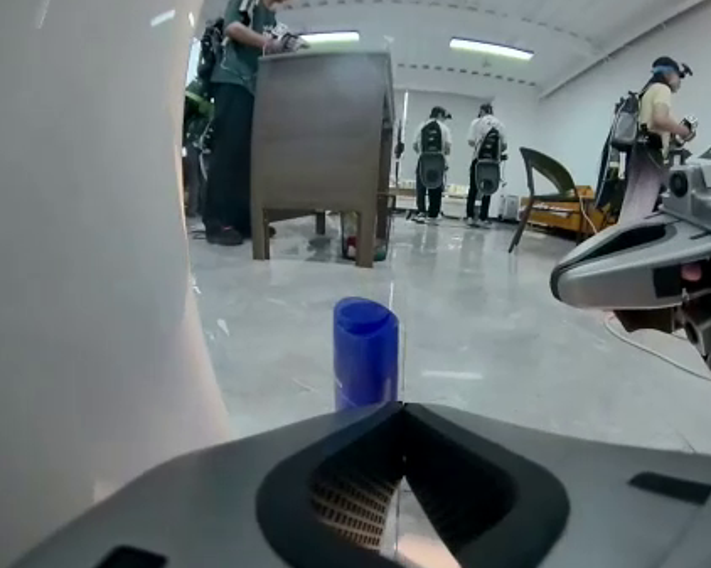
Can you tell how far the surface at (556, 108) is from the camera?
1) 28.9 m
2) 13.8 m
3) 3.2 m
4) 6.6 m

3

Give the depth of the surface at (509, 64) relative to the camera.
1) 6.3 m
2) 3.1 m

2

Which is farther from the spot the photo was taken from, the surface at (570, 135) or the surface at (582, 112)?
1) the surface at (570, 135)
2) the surface at (582, 112)

1

From where this photo was taken, how far away is the surface at (425, 75)?
1) 32.3 m
2) 3.9 m
3) 16.0 m
4) 7.9 m

2

what is distance of the surface at (513, 201) to the camera
1) 6.7 m
2) 17.2 m
3) 10.8 m
4) 4.2 m

4

Give me the depth of the surface at (430, 44).
1) 2.2 m
2) 1.5 m
3) 3.1 m

3

